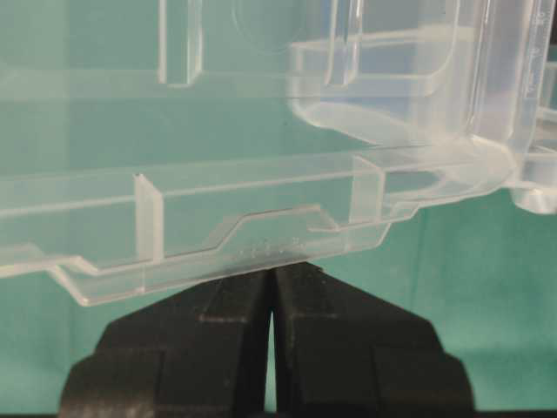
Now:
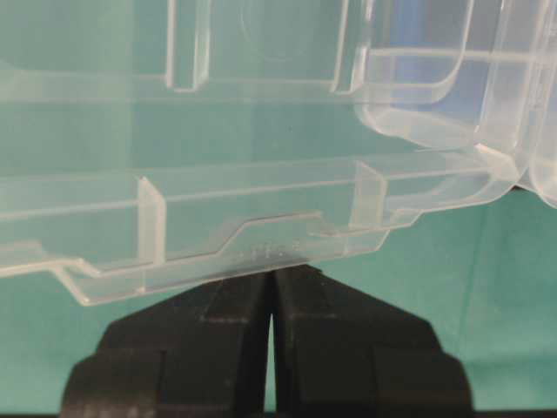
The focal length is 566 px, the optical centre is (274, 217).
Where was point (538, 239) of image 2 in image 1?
[482, 234]
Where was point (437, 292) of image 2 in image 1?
[381, 285]
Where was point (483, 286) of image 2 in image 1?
[428, 280]
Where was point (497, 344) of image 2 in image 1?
[445, 339]
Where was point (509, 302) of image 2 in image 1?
[456, 297]
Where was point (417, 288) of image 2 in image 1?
[361, 282]
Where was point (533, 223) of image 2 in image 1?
[476, 218]
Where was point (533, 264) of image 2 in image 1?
[479, 259]
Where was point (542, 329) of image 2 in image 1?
[491, 325]
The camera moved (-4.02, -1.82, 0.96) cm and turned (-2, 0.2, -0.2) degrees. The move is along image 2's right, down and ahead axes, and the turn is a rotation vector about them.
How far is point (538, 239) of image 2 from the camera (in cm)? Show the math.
Match in image 1: (482, 234)
Lens distortion: small
With the camera's turn undone = (482, 234) rotated by (2, -0.2, 0.2) degrees = (480, 215)
Disparity in x = 480 - 538 = -58 px
Pixels from centre = 480 - 274 = 206 px
Depth = (focal length × move right - pixels from centre × move ahead) / disparity = (566 × (-4.02) - 206 × 0.96) / (-58) = (-2275.32 - 197.76) / (-58) = -2473.08 / (-58) = 42.6 cm
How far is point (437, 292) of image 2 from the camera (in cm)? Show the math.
Match in image 1: (381, 285)
Lens distortion: small
With the camera's turn undone = (381, 285) rotated by (2, -0.2, 0.2) degrees = (378, 265)
Disparity in x = 378 - 437 = -59 px
Pixels from centre = 378 - 274 = 104 px
Depth = (focal length × move right - pixels from centre × move ahead) / disparity = (566 × (-4.02) - 104 × 0.96) / (-59) = (-2275.32 - 99.84) / (-59) = -2375.16 / (-59) = 40.3 cm
